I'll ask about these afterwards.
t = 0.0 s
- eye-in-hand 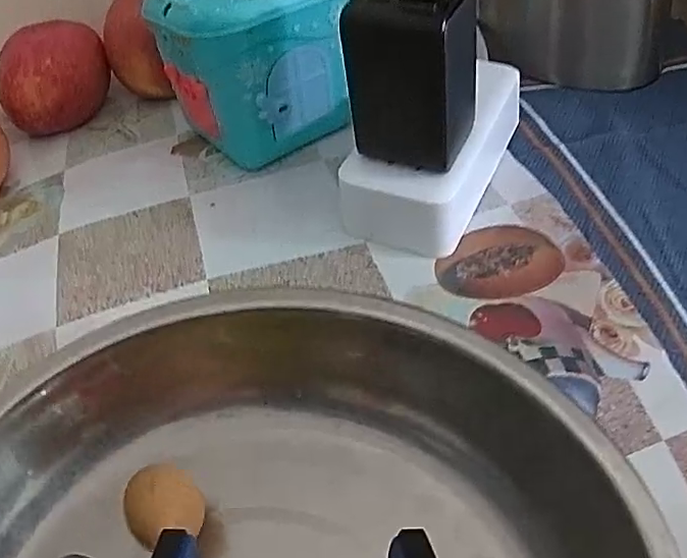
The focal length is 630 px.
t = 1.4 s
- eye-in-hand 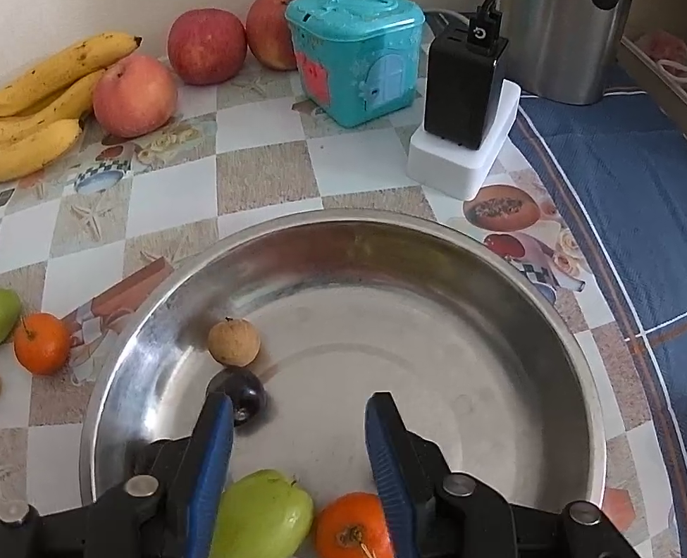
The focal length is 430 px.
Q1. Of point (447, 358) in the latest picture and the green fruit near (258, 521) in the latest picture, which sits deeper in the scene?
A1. Point (447, 358) in the latest picture, I'd say.

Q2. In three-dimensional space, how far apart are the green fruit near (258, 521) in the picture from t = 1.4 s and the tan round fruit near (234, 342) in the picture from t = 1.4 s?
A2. roughly 8.6 cm

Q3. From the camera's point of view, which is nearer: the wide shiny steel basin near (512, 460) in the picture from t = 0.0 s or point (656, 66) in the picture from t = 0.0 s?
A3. Closer: the wide shiny steel basin near (512, 460) in the picture from t = 0.0 s

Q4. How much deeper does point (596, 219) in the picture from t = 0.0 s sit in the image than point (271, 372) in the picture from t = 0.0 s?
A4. Around 5.6 cm deeper.

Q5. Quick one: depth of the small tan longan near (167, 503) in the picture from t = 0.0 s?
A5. Roughly 17.2 cm from the viewpoint.

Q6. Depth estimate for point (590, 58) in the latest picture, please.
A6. Estimated at 29.6 cm.

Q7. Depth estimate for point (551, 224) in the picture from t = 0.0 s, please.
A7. Somewhere near 25.6 cm.

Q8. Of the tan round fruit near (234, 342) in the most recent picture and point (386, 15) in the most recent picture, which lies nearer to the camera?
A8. The tan round fruit near (234, 342) in the most recent picture is in front.

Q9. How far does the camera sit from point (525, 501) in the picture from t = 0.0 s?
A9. Close to 16.6 cm.

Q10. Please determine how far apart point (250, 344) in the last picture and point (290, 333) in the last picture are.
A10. Around 2.7 cm.

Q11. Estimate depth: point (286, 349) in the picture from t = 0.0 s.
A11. Approximately 19.8 cm.

